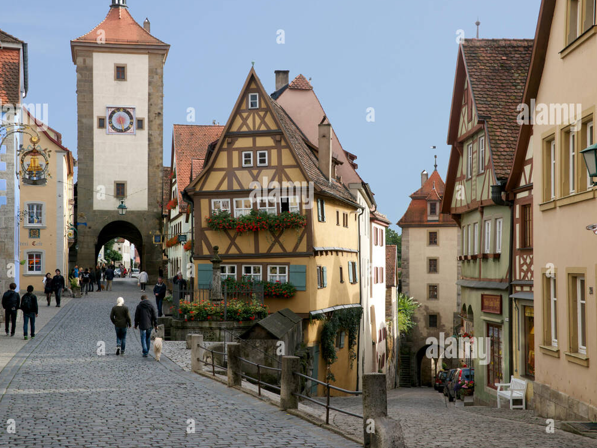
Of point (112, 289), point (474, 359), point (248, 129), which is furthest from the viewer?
point (112, 289)

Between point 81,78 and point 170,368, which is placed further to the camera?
point 81,78

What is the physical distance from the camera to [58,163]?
4924cm

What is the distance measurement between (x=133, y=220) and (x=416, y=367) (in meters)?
21.5

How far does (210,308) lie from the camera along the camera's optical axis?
83.1ft

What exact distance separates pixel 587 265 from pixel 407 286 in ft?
139

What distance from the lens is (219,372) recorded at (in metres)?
17.2

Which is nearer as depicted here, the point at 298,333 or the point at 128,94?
the point at 298,333

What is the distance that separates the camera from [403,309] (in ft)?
175

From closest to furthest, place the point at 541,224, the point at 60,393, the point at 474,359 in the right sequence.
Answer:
the point at 60,393 < the point at 541,224 < the point at 474,359

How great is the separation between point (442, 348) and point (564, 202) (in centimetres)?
4056

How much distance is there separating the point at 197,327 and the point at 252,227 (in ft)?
18.1

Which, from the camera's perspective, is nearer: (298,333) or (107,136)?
(298,333)

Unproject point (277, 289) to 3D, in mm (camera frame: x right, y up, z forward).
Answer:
(-722, -2253, 28719)

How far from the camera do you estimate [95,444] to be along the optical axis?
9231 mm

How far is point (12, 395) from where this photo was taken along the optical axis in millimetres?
13660

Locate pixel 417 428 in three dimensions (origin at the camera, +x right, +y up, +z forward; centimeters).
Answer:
(187, -322, 1323)

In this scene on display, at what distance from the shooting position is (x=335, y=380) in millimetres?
32310

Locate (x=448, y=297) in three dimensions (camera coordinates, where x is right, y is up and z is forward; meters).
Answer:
(9.93, -4.89, 55.45)

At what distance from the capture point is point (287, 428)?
10.7m

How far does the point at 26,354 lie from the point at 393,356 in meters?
34.8

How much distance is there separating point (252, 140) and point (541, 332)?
15.6 m

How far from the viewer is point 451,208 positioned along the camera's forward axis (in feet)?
88.1
